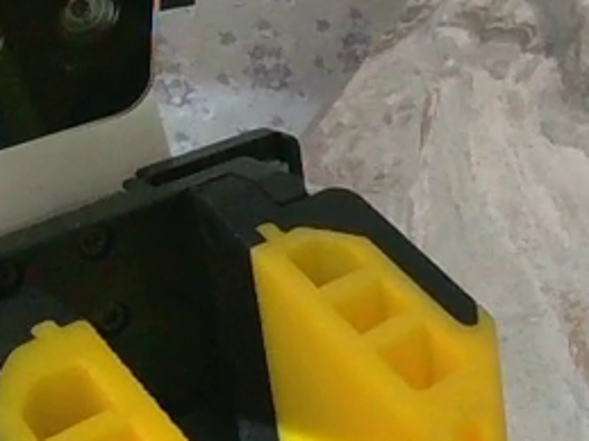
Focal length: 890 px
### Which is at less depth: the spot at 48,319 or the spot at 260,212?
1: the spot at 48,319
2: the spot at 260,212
1

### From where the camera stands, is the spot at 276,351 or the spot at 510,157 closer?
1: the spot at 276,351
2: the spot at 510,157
1

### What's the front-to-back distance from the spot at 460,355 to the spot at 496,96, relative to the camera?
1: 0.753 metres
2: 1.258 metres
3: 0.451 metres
3

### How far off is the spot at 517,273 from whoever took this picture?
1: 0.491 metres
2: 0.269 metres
1

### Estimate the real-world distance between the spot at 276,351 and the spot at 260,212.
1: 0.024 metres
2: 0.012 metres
1

